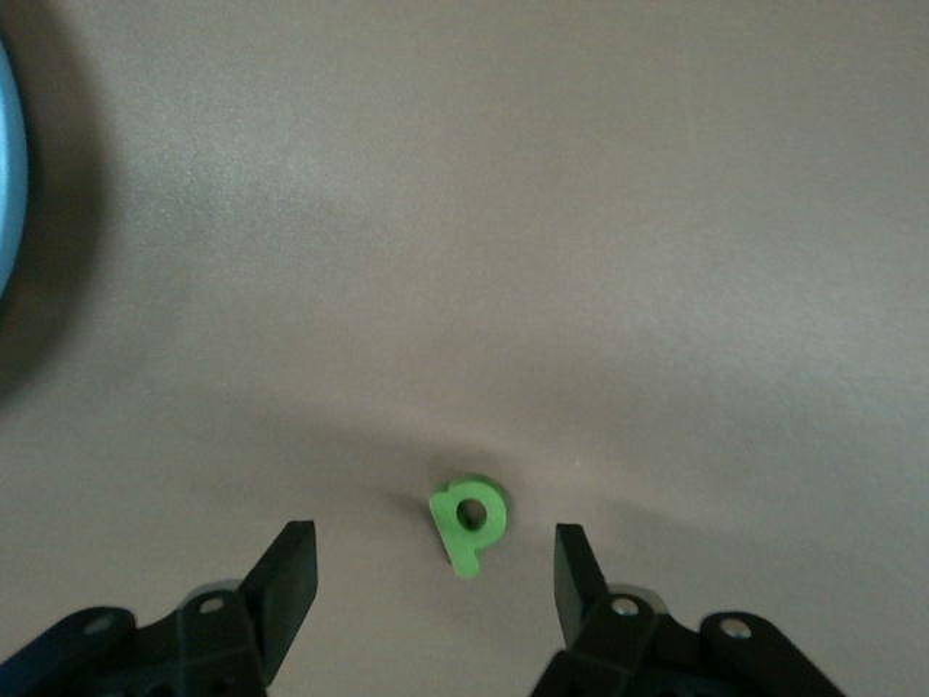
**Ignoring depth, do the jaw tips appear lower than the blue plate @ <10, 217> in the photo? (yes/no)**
Yes.

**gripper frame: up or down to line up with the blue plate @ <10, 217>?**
To aim directly at the blue plate @ <10, 217>, the end effector must shift, in its own frame, up.

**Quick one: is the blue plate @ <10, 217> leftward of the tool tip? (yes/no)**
yes

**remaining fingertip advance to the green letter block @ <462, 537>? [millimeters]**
The forward distance from the fingertips along the gripper's pointing direction to the green letter block @ <462, 537> is 26 mm.

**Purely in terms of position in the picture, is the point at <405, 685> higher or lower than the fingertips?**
The point at <405, 685> is lower in the picture.

